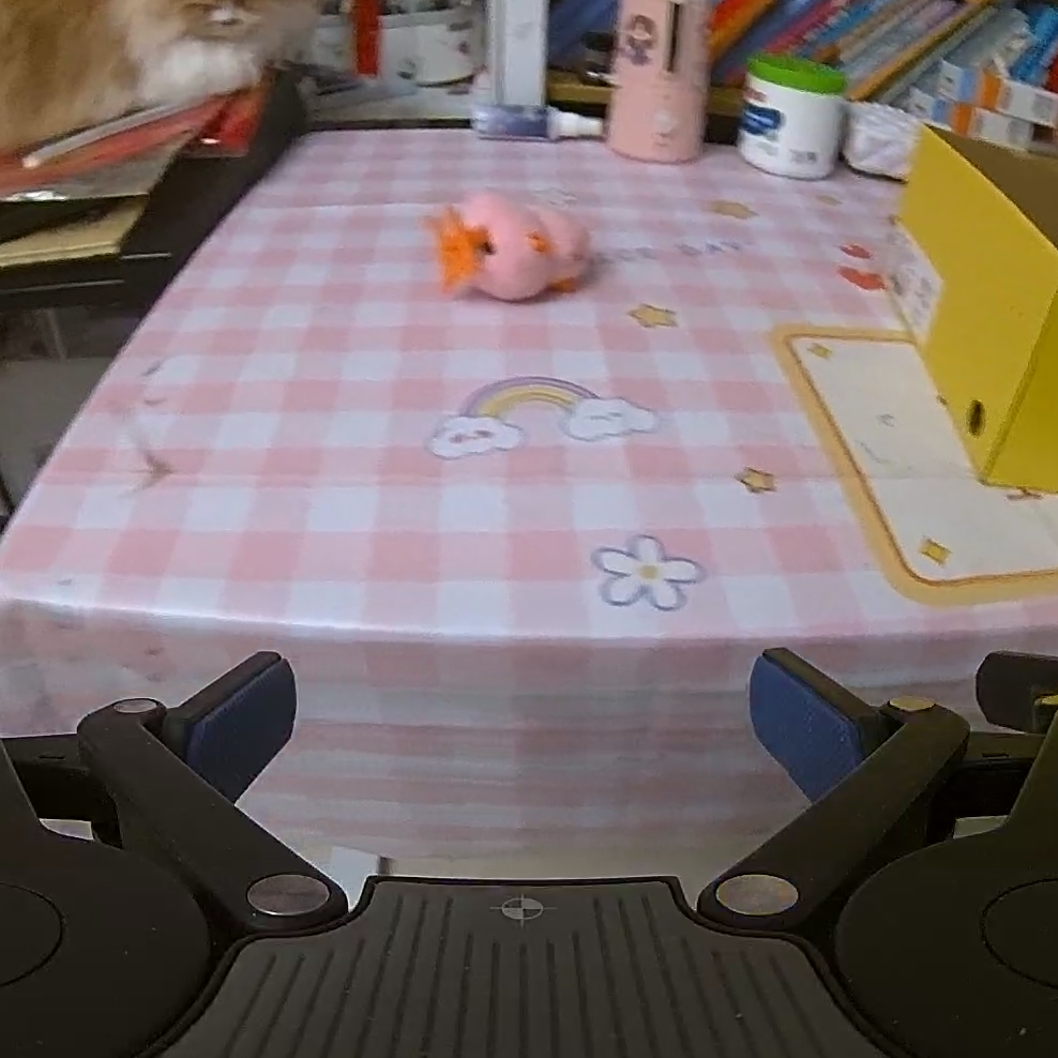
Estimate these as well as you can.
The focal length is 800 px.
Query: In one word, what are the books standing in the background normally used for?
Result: Reading
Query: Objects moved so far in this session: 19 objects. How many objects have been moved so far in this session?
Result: 19 objects
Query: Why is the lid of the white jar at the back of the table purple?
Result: The lid is green, not purple.
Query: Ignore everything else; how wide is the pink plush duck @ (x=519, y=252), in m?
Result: 0.055
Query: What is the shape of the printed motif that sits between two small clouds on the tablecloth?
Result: It is a curved arch, like a rainbow.
